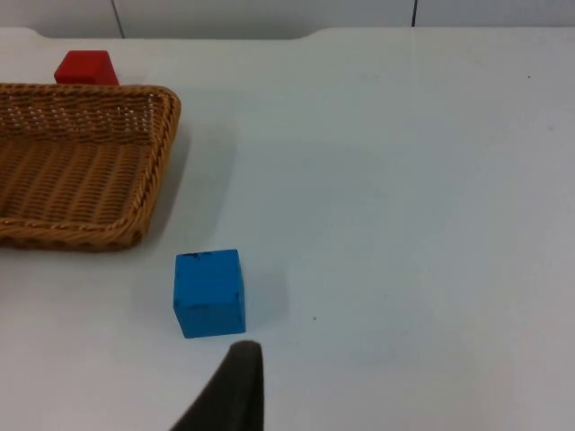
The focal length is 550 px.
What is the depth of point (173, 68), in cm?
69.2
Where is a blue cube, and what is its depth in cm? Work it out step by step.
Location: (208, 293)
Edges: (204, 252), (212, 335)
Apparent span = sqrt((212 - 204)^2 + (335 - 252)^2) = 83 px
True span ≈ 6.5 cm
Depth = focal length * true span / apparent span = 550 * 6.5 / 83 = 43.1 cm
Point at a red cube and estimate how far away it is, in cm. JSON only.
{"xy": [86, 68], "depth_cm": 61.5}
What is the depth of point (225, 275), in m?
0.413
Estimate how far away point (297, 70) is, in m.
0.673
